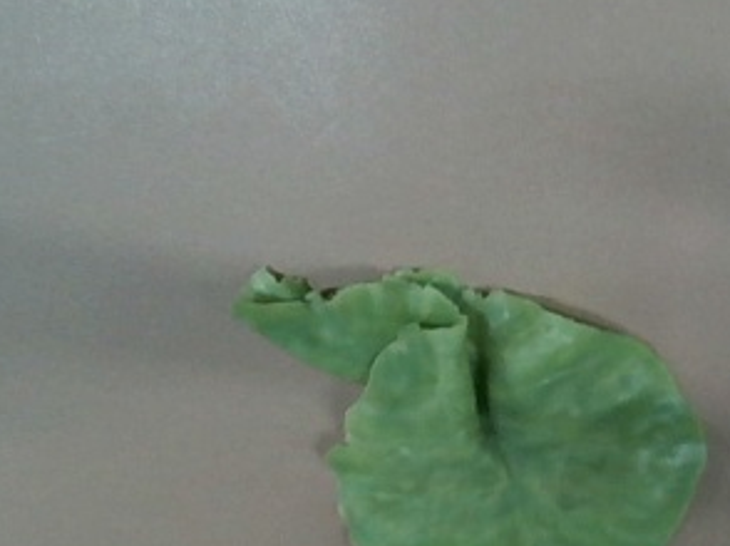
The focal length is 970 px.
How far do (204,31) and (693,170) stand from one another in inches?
5.71

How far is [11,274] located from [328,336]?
100 mm

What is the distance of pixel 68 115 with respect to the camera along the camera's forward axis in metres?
0.298

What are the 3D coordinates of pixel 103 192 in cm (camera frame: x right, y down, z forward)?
(-7.6, -2.4, 30.1)

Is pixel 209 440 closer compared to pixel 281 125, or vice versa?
pixel 281 125

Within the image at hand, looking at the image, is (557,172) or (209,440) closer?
(557,172)

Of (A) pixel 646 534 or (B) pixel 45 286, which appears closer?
(A) pixel 646 534

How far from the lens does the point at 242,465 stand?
0.314 meters

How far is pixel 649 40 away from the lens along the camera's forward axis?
10.35 inches

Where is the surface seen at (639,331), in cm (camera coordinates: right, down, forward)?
(8.2, 1.8, 28.1)

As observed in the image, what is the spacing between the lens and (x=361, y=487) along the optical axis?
0.995 feet

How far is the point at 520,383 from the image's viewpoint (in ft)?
0.921

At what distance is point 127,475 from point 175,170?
0.330 ft

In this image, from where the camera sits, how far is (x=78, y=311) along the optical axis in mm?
311

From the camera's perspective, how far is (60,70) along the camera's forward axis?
0.295 m

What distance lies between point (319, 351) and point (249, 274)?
0.031 meters

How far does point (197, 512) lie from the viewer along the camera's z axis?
0.320 m

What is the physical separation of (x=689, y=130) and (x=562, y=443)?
100mm

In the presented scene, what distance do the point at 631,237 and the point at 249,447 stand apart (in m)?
0.137

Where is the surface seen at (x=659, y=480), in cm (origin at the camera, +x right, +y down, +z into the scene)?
(8.9, 6.3, 28.2)

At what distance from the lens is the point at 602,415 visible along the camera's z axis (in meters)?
0.280
